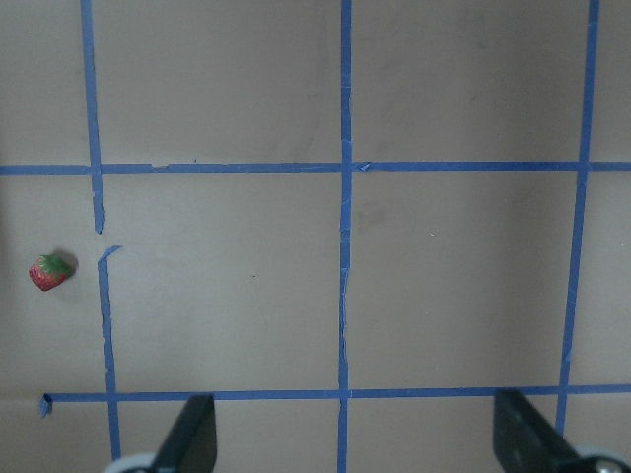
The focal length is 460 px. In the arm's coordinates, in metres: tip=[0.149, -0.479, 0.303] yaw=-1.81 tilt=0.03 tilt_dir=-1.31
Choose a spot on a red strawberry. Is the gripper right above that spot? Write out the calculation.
Red strawberry: at (49, 271)
Spot straight below the gripper: (323, 268)
Error right in the image ≈ -0.261 m
Error up in the image ≈ 0.006 m
Image right, in the arm's axes = (cos(yaw), sin(yaw)) = (cos(-1.81), sin(-1.81)) = (-0.237, -0.972)
Image up, in the arm's axes = (-sin(yaw), cos(yaw)) = (0.972, -0.237)
Move = error right * image right + error up * image up = -0.261 * (-0.237, -0.972) + 0.006 * (0.972, -0.237) = (0.068, 0.252) m
New position = tip + move = (0.149, -0.479) + (0.068, 0.252) = (0.217, -0.227) m
Length of the move = sqrt(0.068^2 + 0.252^2) = 0.261 m
Lined up (within 0.02 m)? 0.261 >= 0.02, so no
